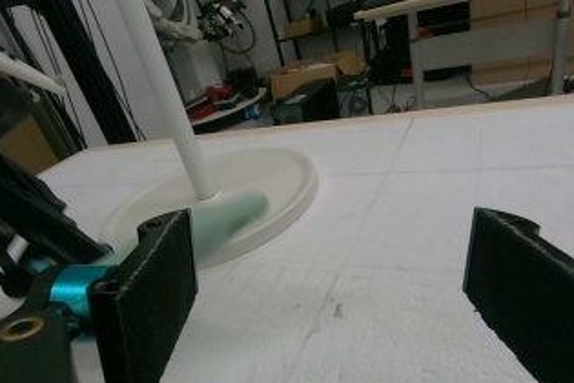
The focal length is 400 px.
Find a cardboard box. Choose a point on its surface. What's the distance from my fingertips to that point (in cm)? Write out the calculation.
Where the fingertips would meet: at (320, 241), depth ≈ 11.2 cm
Cardboard box: at (334, 66), depth ≈ 241.7 cm
Forward = object depth - fingertip depth = 241.7 - 11.2 = 230.5 cm
Right of the fingertips ≈ 26.7 cm
Down from the fingertips ≈ -93.4 cm
Total distance = √(forward² + right² + down²) = √(230.5² + 26.7² + (-93.4)²) = 250.1 cm
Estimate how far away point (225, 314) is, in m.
0.24
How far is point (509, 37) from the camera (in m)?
1.64
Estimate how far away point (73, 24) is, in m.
1.26
